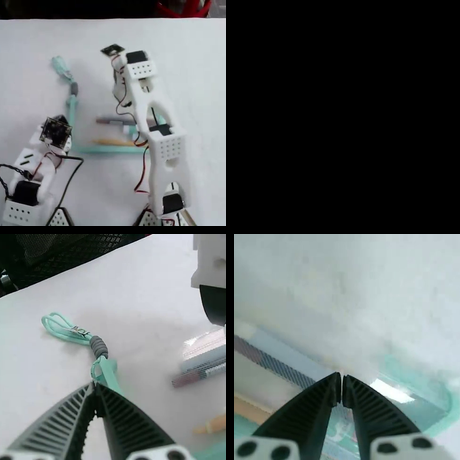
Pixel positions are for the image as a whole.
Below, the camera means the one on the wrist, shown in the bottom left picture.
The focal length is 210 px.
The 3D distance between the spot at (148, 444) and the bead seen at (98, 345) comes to 19.1 cm.
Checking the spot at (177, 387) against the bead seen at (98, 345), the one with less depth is the spot at (177, 387).
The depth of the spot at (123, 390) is 23.8 cm.
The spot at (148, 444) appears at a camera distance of 8.5 cm.
